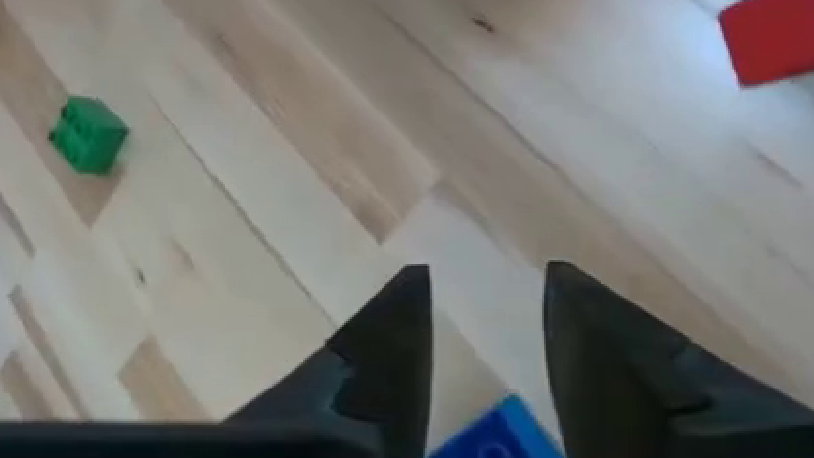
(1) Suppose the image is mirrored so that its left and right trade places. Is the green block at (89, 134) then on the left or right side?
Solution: Right
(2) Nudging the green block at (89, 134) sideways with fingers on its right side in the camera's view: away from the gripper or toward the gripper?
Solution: Away from the gripper
